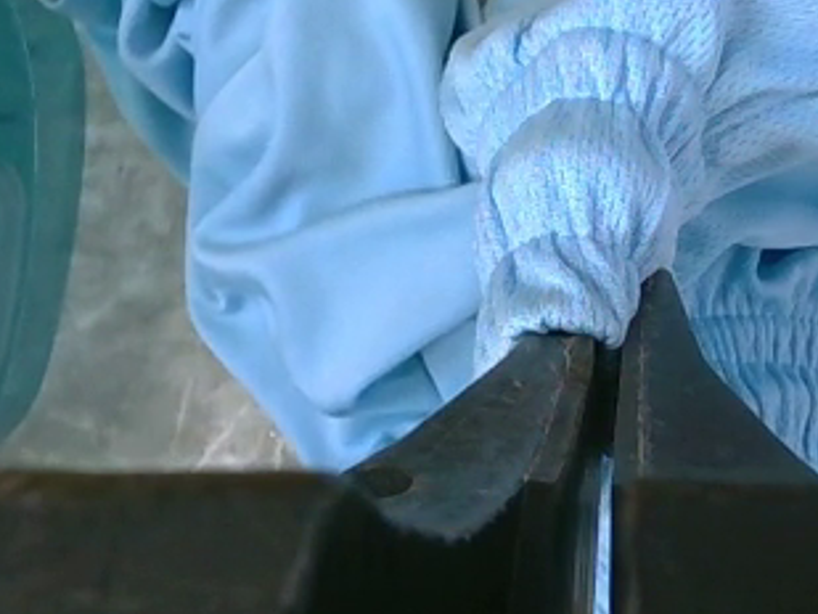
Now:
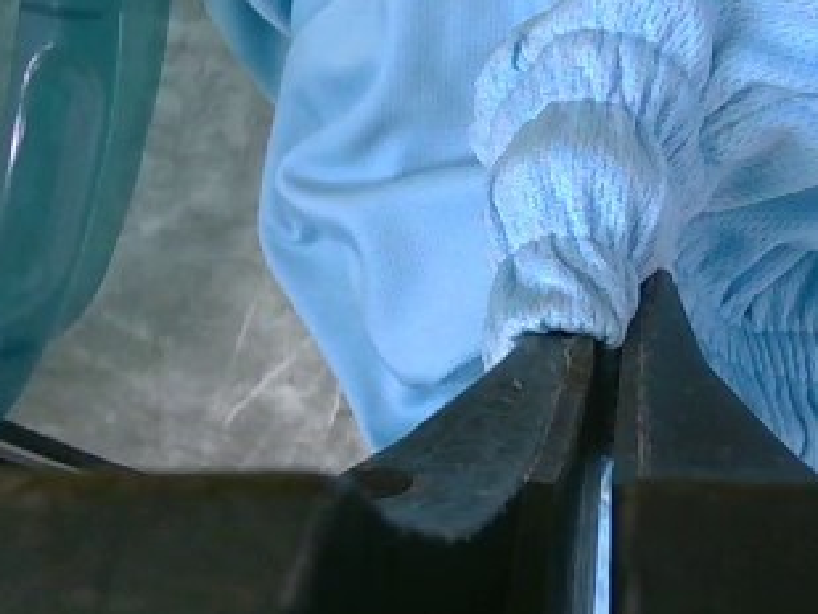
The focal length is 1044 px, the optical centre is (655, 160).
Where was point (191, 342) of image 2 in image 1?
[134, 427]
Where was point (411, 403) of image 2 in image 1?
[347, 436]
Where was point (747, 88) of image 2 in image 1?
moved
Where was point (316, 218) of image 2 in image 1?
[232, 278]
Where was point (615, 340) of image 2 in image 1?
on the gripper
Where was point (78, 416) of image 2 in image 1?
hidden
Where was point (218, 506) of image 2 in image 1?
on the gripper
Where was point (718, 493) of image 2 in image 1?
on the gripper
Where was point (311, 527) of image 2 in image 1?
on the gripper
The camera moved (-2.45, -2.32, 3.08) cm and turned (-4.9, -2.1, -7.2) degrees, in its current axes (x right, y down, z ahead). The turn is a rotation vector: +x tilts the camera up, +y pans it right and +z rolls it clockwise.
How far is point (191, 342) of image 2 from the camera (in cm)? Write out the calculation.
Same point in image 1: (134, 427)
Lens distortion: small
With the camera's turn undone = (134, 427) rotated by (4.9, 2.1, 7.2) degrees = (166, 268)
Disparity in y = 268 - 342 = -74 px
Pixels from centre = 268 - 160 = 108 px
Depth = (focal length × move down - pixels from centre × move ahead) / disparity = (1044 × (-2.32) - 108 × 3.08) / (-74) = (-2422.08 - 332.64) / (-74) = -2754.72 / (-74) = 37.2 cm
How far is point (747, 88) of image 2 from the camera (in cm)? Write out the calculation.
Same point in image 1: it moved, so can't triangulate
Depth by eye ≈ 15.1 cm
